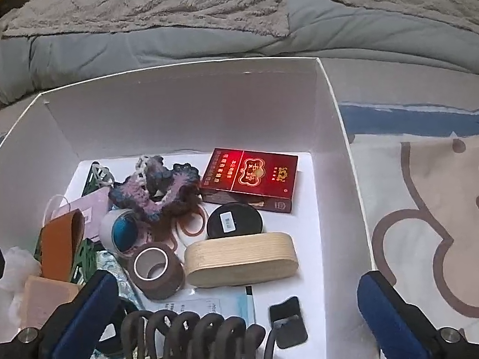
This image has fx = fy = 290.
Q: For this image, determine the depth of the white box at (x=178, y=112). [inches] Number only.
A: 11.3
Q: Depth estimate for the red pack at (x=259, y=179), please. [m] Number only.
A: 0.273
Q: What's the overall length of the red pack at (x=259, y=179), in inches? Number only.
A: 3.4
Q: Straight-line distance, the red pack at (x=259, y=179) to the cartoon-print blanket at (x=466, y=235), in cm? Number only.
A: 22.7
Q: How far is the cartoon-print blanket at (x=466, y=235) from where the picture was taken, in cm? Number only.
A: 23.2
